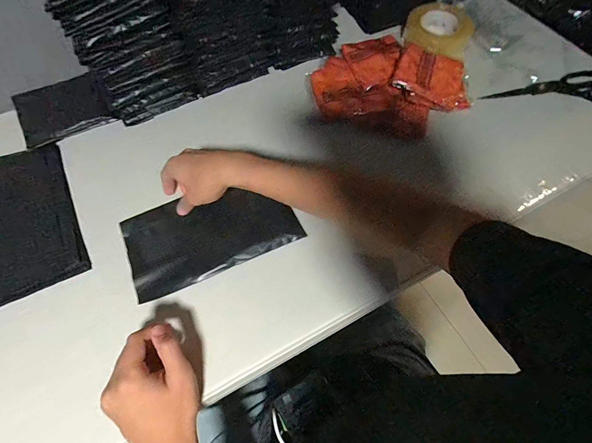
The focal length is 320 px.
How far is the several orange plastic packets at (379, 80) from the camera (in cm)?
59.0
